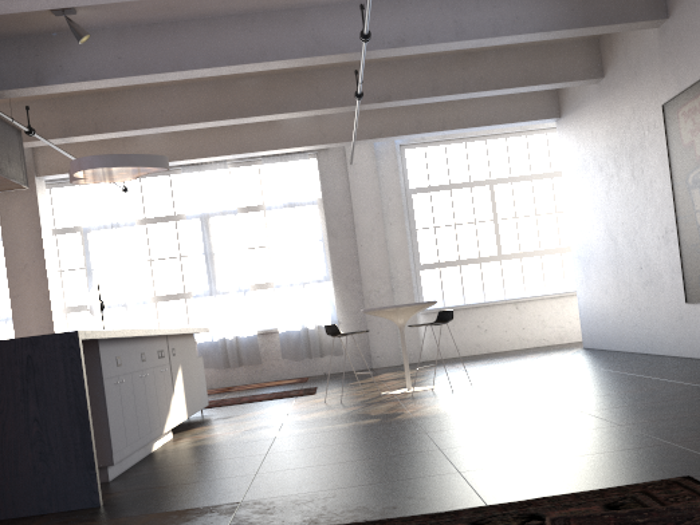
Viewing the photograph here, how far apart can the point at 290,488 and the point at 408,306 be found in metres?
6.52

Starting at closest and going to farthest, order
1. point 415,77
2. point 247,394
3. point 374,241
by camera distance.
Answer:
point 415,77, point 247,394, point 374,241

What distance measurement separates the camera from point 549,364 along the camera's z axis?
14.5m

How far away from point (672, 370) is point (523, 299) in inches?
373

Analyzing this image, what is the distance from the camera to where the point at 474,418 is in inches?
343

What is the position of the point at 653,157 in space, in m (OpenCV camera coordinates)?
(3.35, -1.16, 13.01)

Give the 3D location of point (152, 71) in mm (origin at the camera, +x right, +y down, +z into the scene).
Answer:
(-1920, -1853, 11859)

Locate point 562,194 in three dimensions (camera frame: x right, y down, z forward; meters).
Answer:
(3.72, -1.18, 20.68)

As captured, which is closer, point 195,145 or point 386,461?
point 386,461

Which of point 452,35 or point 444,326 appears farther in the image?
point 444,326

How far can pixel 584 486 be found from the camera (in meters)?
4.97

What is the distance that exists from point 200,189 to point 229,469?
13261mm

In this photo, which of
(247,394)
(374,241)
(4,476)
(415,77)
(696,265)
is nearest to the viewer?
(4,476)

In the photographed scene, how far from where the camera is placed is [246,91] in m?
14.8

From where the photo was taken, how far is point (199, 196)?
66.7 feet

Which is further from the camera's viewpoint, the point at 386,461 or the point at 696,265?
the point at 696,265

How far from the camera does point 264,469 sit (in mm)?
7189

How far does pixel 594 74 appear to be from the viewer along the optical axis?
48.7ft

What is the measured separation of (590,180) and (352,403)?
588cm

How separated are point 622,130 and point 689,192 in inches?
99.5

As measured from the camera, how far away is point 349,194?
20.3m

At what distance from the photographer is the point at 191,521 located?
547 centimetres

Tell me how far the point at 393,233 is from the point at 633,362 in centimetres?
797
